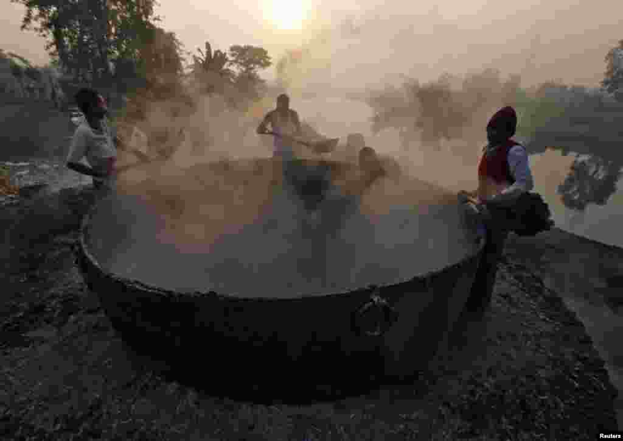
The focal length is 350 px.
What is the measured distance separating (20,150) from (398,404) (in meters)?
13.4

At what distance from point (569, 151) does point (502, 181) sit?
27.1 metres

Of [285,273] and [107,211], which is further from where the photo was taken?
[285,273]

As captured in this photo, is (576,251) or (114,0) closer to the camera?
(576,251)

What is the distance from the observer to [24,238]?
5.63 m

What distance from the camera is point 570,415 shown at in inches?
112

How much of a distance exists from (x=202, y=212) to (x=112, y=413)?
3.07 m

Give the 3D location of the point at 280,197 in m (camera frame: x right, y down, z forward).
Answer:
(-0.49, -0.37, 5.69)

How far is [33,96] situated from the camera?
65.0ft

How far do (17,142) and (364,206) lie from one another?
12852 mm

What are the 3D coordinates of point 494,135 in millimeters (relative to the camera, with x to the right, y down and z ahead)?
(1668, -774, 3225)

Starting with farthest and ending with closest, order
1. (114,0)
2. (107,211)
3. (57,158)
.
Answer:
1. (114,0)
2. (57,158)
3. (107,211)

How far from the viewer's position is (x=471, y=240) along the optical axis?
3.43m

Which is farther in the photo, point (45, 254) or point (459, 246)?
point (45, 254)

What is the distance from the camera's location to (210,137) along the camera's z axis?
12242 mm

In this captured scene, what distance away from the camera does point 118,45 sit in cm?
2236

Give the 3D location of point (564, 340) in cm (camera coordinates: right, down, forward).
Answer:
(262, 124, 367)

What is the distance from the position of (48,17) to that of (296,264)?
26.0m

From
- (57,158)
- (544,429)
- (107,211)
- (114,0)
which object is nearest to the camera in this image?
(544,429)

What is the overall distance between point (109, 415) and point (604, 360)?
455 centimetres

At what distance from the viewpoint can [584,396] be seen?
3.02 metres

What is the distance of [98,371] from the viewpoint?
3271 mm

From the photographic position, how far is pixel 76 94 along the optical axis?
3.69 m
